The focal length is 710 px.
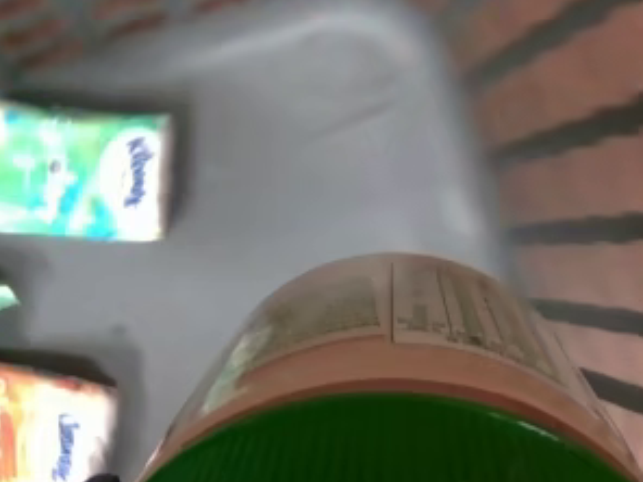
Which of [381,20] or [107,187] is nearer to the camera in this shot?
[107,187]

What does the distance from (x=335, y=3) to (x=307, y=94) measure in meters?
0.04

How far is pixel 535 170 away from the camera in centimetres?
27.2

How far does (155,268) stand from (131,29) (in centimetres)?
9.8

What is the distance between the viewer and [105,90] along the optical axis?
12.03 inches

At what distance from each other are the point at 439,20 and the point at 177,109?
11.8 centimetres

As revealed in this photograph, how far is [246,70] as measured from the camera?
0.31 meters

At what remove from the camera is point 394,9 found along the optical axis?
12.08 inches

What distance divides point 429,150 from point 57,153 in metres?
0.15

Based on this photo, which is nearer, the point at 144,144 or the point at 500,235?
the point at 144,144

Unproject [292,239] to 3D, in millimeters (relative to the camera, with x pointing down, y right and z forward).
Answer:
(0, -12, 315)

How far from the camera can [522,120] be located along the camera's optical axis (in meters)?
0.27

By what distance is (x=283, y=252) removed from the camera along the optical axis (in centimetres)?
31.5

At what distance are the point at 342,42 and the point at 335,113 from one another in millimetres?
31

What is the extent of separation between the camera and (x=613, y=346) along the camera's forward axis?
0.848ft

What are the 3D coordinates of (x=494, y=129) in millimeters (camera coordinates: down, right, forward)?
(-46, 72, 292)

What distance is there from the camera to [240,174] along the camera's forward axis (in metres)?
0.31

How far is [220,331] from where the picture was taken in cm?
31.3

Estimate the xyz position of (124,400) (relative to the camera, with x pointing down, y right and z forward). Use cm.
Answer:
(7.0, -8.5, 31.1)

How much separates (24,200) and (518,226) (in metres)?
0.20

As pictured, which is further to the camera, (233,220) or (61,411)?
(233,220)
